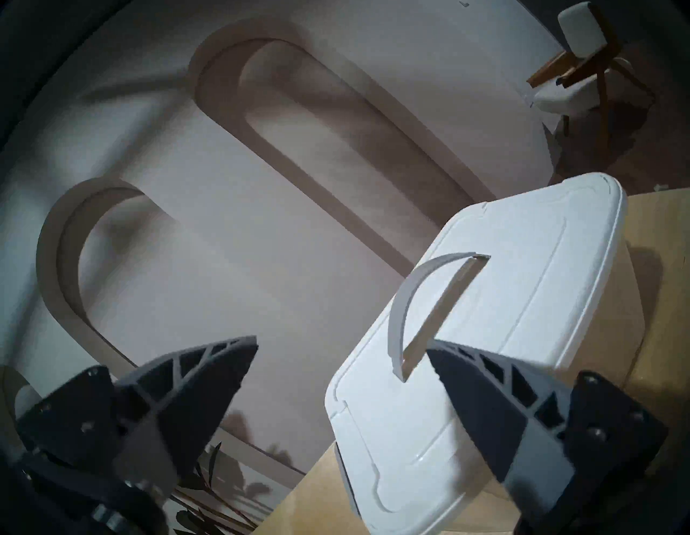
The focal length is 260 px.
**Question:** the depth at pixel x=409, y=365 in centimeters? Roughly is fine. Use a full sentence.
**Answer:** Measured from the camera, pixel x=409, y=365 is 22 centimeters away.

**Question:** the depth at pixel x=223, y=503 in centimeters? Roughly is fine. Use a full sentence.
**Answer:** Measured from the camera, pixel x=223, y=503 is 106 centimeters away.

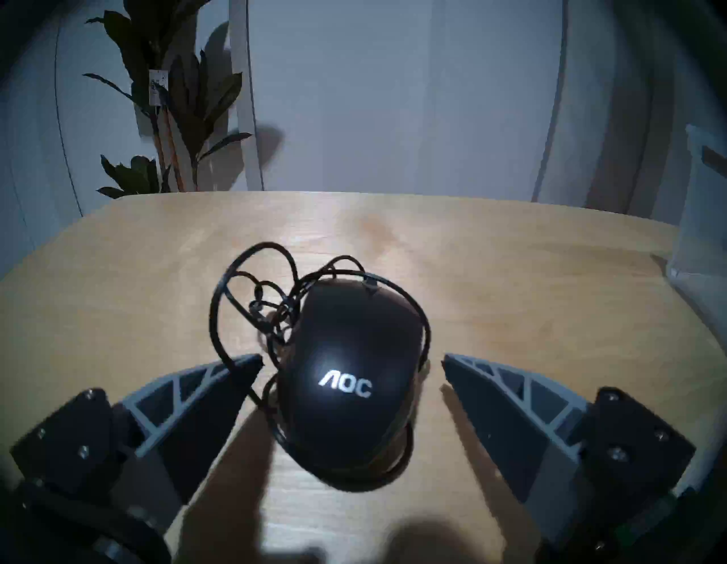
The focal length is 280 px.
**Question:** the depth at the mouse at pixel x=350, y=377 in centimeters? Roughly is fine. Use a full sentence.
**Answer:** Measured from the camera, the mouse at pixel x=350, y=377 is 9 centimeters away.

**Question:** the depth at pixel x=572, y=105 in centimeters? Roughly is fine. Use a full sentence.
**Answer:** Measured from the camera, pixel x=572, y=105 is 111 centimeters away.

